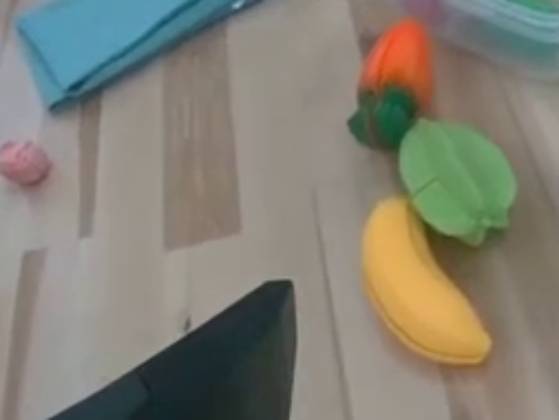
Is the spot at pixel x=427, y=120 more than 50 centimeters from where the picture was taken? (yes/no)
no
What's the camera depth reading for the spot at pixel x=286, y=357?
approx. 9.7 centimeters
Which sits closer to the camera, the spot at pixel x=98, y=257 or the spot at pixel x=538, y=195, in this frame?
the spot at pixel x=538, y=195
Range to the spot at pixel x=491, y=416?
approx. 30.8 centimeters
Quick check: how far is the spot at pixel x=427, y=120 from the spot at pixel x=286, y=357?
approx. 29.6 centimeters
